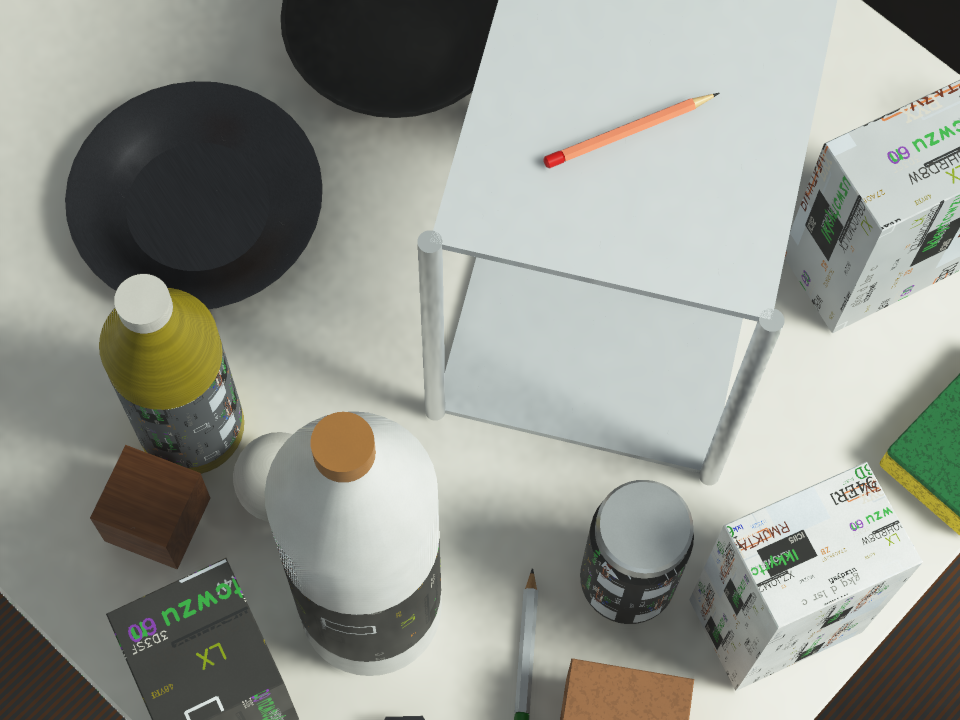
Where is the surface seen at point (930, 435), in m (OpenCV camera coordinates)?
(0.284, 0.048, 1.175)

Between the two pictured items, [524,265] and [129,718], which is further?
[129,718]

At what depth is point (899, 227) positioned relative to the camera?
43.17 inches

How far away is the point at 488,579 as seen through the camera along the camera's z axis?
1.167m

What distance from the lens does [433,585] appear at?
104.7cm

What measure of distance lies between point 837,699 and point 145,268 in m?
0.959

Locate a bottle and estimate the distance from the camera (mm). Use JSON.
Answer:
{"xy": [171, 374], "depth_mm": 1051}

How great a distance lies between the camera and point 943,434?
1175 mm

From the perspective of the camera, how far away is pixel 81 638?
1.151 metres

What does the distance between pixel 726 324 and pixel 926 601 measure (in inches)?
31.54

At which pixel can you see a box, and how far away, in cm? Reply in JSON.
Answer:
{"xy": [881, 211], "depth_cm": 109.1}

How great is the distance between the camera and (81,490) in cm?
118.6

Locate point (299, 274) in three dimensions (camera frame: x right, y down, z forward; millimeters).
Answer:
(-121, -57, 1244)

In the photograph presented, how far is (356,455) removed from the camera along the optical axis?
86.9 cm

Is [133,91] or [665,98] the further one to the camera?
[133,91]

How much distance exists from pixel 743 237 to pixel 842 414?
0.904 feet

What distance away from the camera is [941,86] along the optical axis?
4.273 feet

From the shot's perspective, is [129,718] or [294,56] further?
[294,56]

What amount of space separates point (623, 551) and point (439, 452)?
0.187 metres
